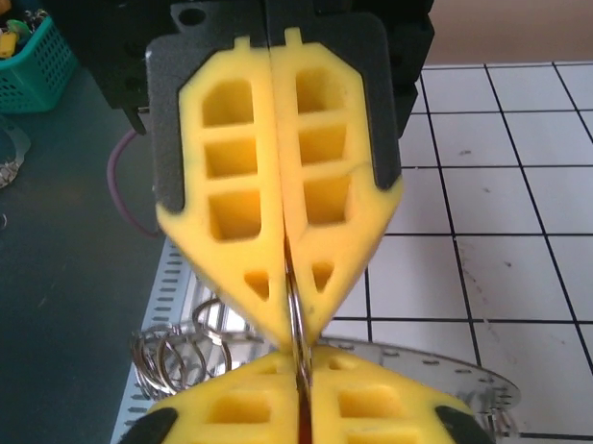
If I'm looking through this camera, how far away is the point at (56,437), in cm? 33.9 cm
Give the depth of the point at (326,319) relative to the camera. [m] 0.076 m
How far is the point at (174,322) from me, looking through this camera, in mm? 393 mm
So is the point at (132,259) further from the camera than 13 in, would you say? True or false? True
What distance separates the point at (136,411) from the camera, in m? 0.348 m
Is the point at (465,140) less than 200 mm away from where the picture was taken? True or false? False
